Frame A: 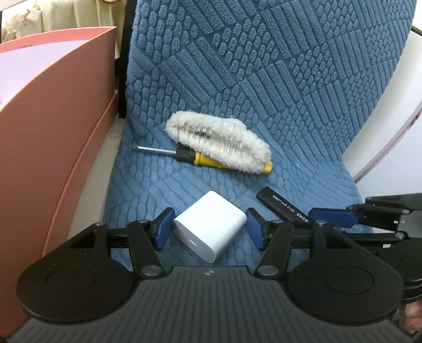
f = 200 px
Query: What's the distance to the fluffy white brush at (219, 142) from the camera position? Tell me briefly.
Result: Maybe 18.0 cm.
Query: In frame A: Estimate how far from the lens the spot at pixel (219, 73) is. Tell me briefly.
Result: Roughly 17.7 cm.
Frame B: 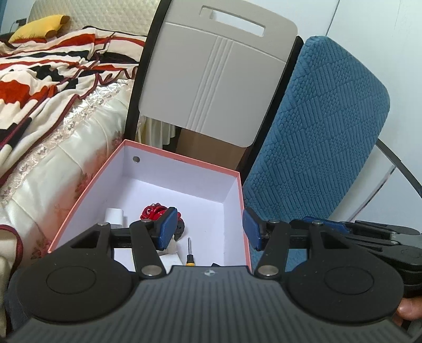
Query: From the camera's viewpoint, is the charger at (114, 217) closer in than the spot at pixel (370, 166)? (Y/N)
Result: Y
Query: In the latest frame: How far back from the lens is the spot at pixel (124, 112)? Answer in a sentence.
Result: It's about 46.9 cm away.
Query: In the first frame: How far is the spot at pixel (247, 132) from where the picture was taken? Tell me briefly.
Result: Depth: 17.0 cm.
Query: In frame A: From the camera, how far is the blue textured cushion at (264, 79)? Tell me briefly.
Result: Looks like 18.5 cm.
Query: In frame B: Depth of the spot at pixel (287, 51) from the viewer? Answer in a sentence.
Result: It's 35.8 cm away.
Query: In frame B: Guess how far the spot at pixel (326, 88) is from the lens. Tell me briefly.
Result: Approximately 35.5 cm.
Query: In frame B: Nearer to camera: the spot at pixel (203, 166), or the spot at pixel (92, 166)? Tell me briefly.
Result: Should be the spot at pixel (92, 166).
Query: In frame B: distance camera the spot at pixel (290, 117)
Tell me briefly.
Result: 38.1 cm or so.
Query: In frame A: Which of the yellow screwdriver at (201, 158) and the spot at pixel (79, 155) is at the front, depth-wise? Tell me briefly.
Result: Going with the spot at pixel (79, 155).
